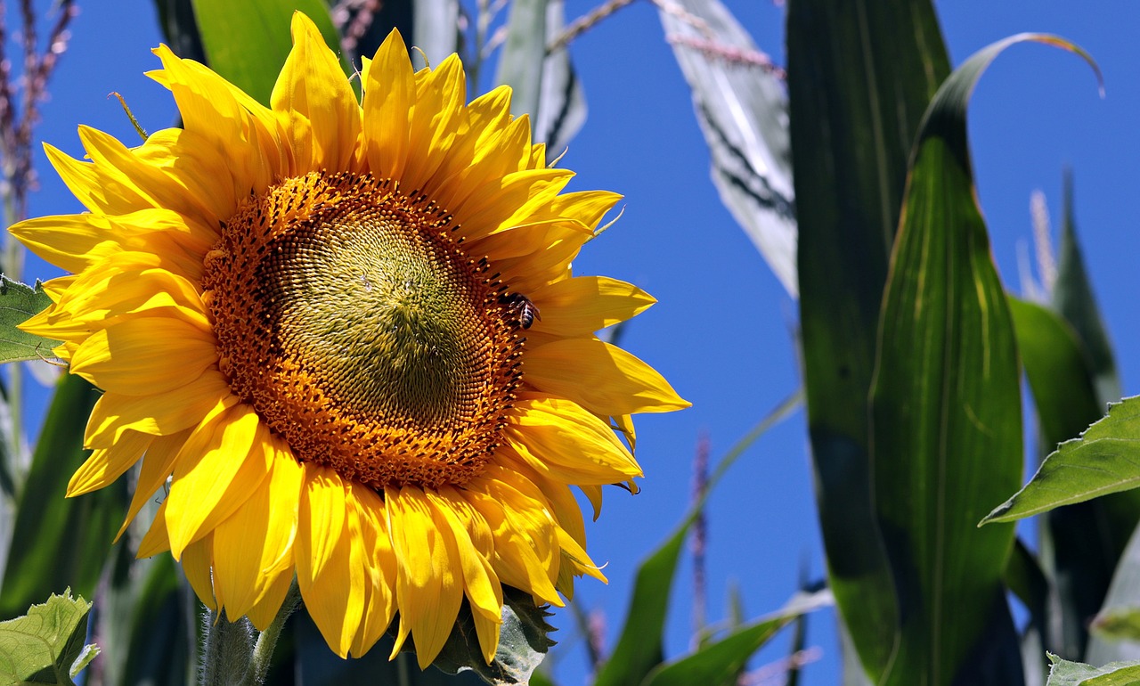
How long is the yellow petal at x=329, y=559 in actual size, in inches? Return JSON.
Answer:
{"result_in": 2.2}
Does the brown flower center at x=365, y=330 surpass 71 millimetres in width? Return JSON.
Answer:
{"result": true}
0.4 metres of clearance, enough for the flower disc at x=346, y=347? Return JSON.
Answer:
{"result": true}
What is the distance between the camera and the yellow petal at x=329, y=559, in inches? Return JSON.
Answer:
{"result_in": 19.2}
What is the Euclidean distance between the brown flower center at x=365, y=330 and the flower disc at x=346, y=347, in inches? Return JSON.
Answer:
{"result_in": 0.3}
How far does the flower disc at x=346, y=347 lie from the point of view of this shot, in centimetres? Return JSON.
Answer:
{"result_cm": 52.3}
